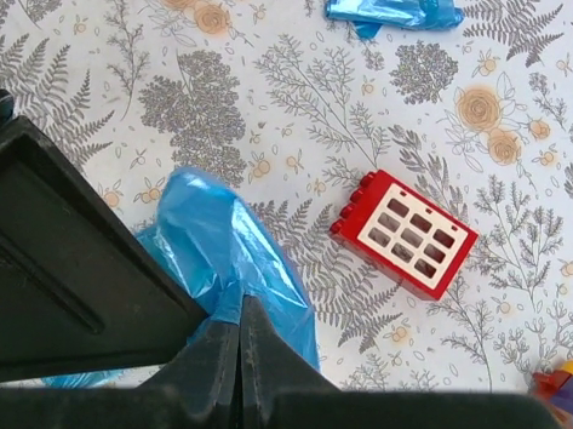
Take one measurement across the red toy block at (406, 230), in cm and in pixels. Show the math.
Actual span ≈ 6.6 cm
Endpoints: (381, 269), (426, 200)
Span in the image = √((426 − 381)² + (269 − 200)²) = 82 px
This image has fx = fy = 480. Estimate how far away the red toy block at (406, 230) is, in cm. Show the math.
Depth = focal length × actual span / span in the image = 480 × 6.6 / 82 = 38.6 cm
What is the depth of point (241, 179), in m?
0.409
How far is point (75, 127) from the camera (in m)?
0.408
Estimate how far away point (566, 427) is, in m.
0.380
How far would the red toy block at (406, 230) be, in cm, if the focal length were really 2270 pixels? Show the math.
Depth = focal length × actual span / span in the image = 2270 × 6.6 / 82 = 182.7 cm
